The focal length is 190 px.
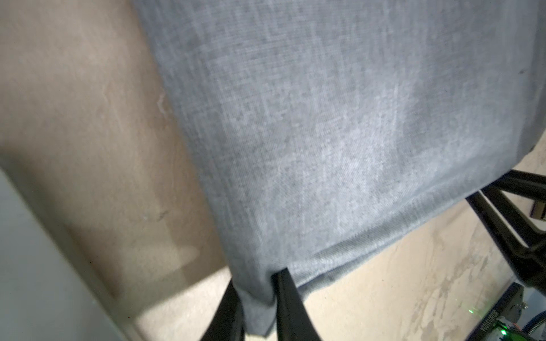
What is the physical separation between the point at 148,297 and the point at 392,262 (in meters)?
0.172

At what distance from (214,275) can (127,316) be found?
0.125 ft

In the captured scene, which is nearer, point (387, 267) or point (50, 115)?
point (50, 115)

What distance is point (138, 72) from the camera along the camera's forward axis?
0.230 feet

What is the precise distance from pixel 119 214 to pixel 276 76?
0.259 feet

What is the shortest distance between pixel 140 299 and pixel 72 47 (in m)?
0.095

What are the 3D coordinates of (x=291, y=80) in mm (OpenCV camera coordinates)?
(8, -27, 63)

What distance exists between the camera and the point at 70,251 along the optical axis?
0.230ft

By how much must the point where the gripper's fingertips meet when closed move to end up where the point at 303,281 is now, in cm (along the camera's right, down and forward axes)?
(2.0, 0.9, 1.0)

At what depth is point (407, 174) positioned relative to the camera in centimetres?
9.5

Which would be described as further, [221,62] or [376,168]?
[376,168]

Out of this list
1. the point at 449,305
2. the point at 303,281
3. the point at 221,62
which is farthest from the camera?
the point at 449,305

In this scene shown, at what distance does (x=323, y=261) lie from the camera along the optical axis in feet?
0.354

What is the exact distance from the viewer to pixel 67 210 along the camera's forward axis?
7.0cm

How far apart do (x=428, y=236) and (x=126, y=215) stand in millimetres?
226

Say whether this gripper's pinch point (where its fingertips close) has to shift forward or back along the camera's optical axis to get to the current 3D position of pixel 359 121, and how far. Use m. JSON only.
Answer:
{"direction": "back", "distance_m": 0.020}

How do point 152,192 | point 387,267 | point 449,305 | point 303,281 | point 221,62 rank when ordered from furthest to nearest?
1. point 449,305
2. point 387,267
3. point 303,281
4. point 152,192
5. point 221,62

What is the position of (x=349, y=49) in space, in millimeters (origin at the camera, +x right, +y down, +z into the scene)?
(29, -38, 67)

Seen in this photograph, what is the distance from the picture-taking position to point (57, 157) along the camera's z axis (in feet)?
0.219

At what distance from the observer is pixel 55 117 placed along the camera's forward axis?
0.065m

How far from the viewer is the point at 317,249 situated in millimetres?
102

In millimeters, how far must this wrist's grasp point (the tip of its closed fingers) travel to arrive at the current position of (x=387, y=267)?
116

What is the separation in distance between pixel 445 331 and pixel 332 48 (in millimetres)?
326

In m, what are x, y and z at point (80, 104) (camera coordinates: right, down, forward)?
(-0.065, -0.020, 0.066)

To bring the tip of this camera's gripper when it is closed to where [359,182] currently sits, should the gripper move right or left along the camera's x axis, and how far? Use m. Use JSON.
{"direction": "right", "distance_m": 0.042}

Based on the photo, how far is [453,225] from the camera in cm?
18.6

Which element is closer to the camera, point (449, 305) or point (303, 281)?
point (303, 281)
